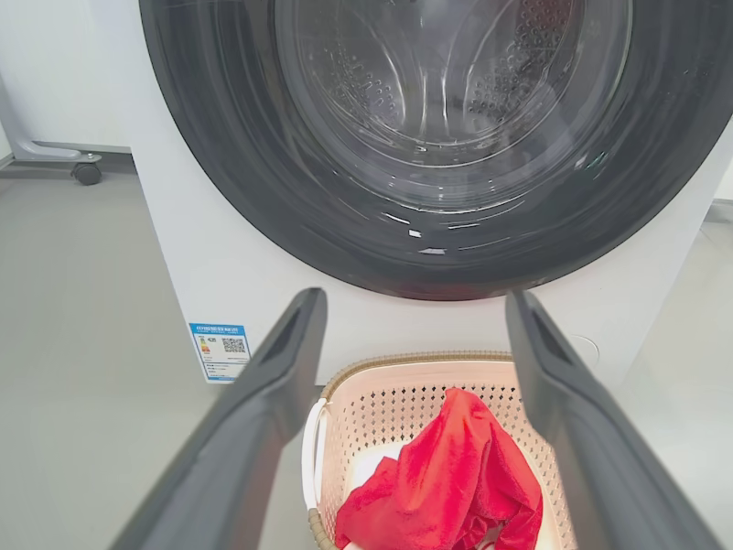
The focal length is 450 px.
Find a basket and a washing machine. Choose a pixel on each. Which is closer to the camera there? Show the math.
Basket: at (382, 400), depth ≈ 50.6 cm
Washing machine: at (430, 84), depth ≈ 43.1 cm
Comparison: 43.1 < 50.6
Answer: washing machine
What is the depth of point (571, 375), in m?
0.07
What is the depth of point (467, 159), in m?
0.46
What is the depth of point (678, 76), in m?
0.36
